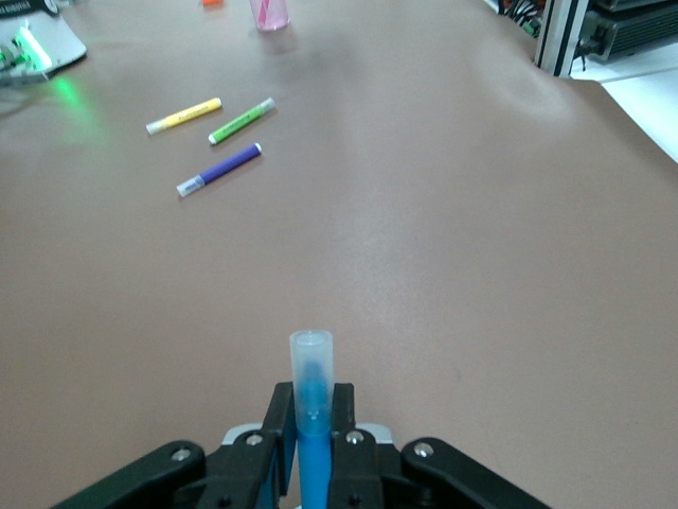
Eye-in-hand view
The blue marker at 311,408 is how far from the camera in mm? No need to be exact. Just the number.
Answer: 142
Pixel 557,276 is how far from the camera in mm? No need to be exact. Just the number.
Answer: 382
Pixel 659,174 is how far from the camera in mm? No need to be exact. Just the number.
Answer: 452
Pixel 7,146 is how far from the camera in mm? No need to be exact. Just the number.
Answer: 728
